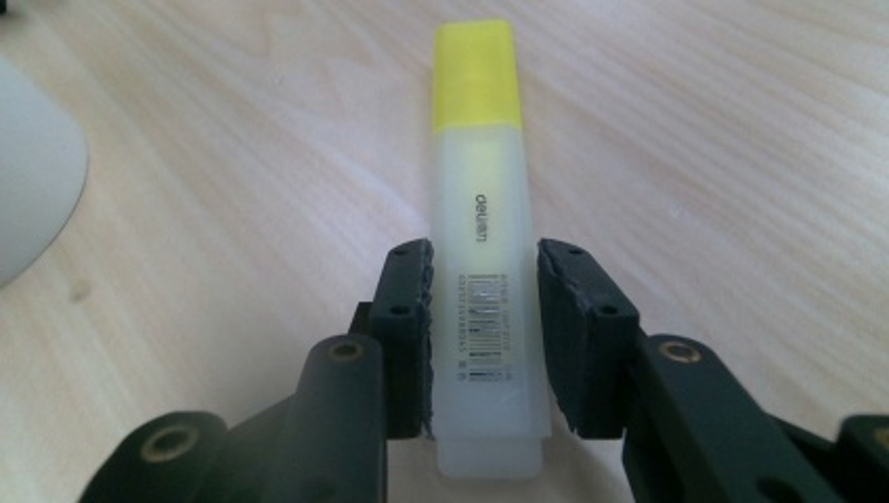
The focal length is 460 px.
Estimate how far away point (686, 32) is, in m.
0.152
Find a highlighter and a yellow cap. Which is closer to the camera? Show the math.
Highlighter: at (489, 382), depth ≈ 8.5 cm
Yellow cap: at (476, 82), depth ≈ 12.4 cm
Depths: 8.5 < 12.4
Answer: highlighter
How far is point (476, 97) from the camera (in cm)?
12.6
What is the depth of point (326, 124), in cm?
14.4
